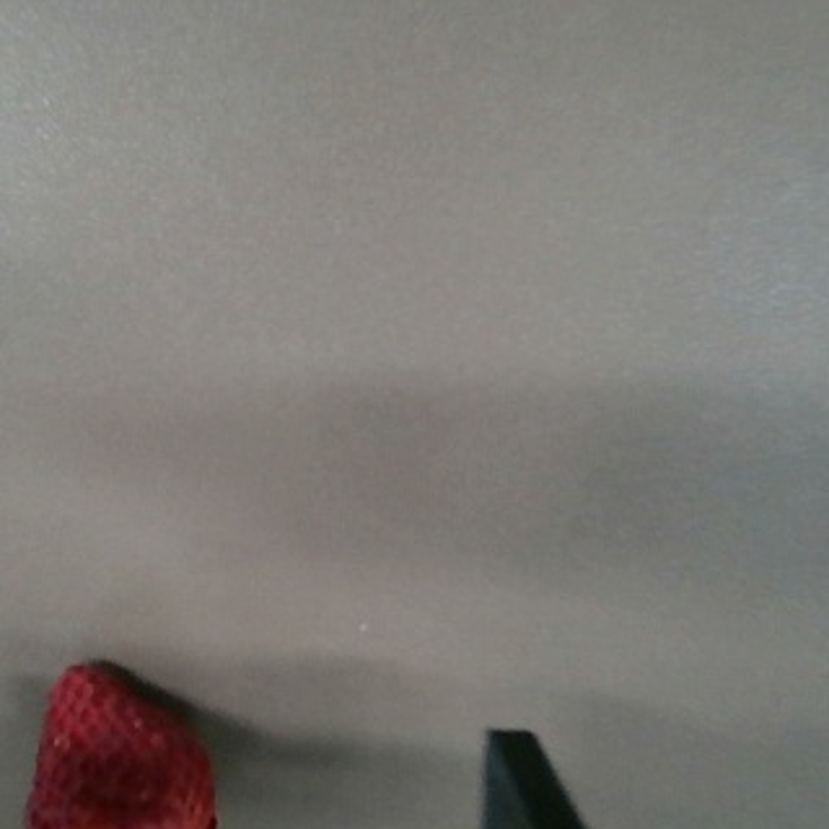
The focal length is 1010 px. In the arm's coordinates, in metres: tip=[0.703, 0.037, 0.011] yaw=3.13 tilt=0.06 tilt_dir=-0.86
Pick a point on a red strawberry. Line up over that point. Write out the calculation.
Red strawberry: pixel (123, 801)
Where the gripper would land: (212, 745)
Error right in the picture ≈ -0.014 m
Error up in the picture ≈ -0.005 m
Picture right, in the arm's axes = (cos(yaw), sin(yaw)) = (cos(3.13), sin(3.13)) = (-1.000, 0.012)
Picture up, in the arm's axes = (-sin(yaw), cos(yaw)) = (-0.012, -1.000)
Move = error right * picture right + error up * picture up = -0.014 * (-1.000, 0.012) + (-0.005) * (-0.012, -1.000) = (0.014, 0.005) m
Goal = tip + move = (0.703, 0.037) + (0.014, 0.005) = (0.717, 0.042) m
Distance to move = sqrt(0.014^2 + 0.005^2) = 0.015 m
Lined up already (within 0.02 m)? 0.015 < 0.02, so yes
